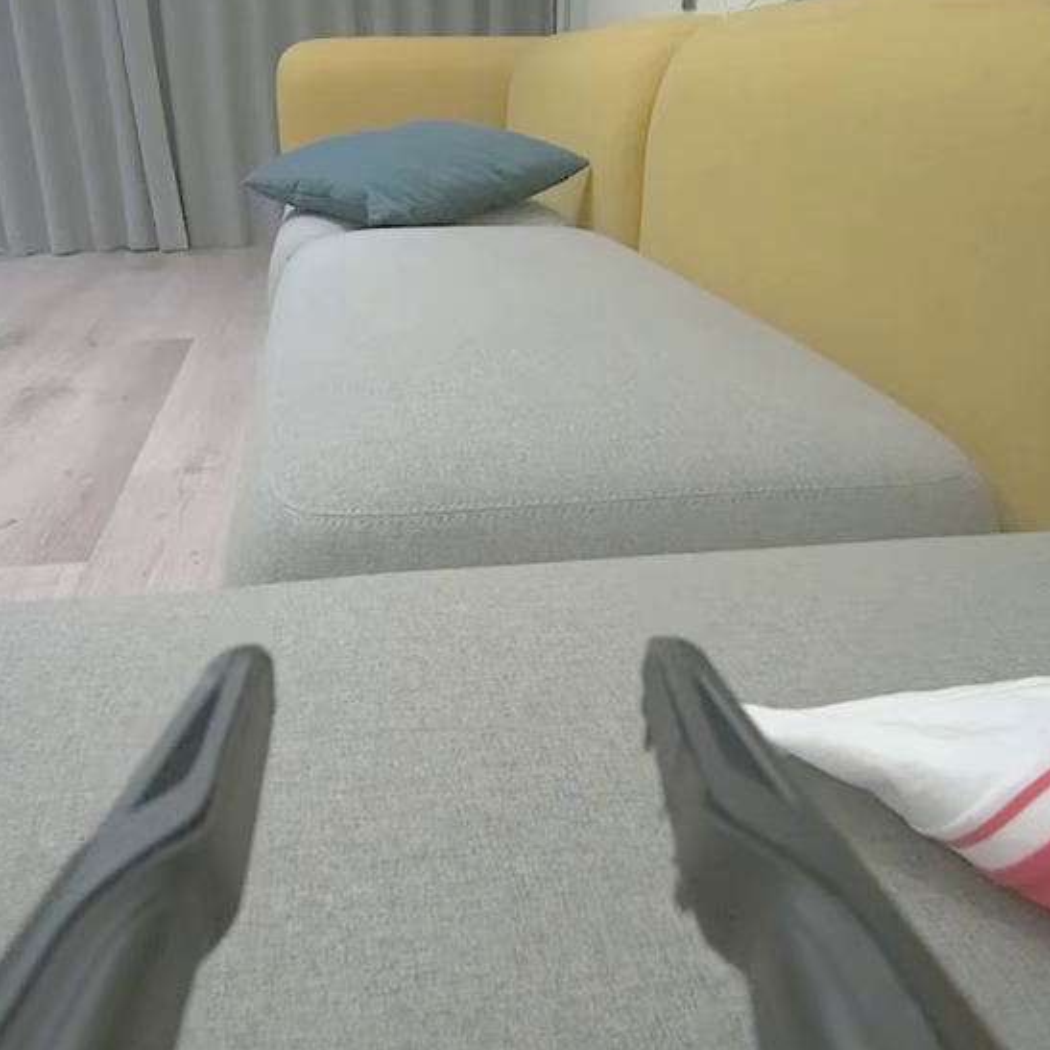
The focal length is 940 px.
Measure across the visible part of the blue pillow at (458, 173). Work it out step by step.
True span ≈ 62.4 cm
Edge pixels: (250, 173), (574, 173)
Apparent span = 574 - 250 = 324 px
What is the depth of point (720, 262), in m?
1.249
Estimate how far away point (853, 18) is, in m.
0.988
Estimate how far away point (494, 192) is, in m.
1.668
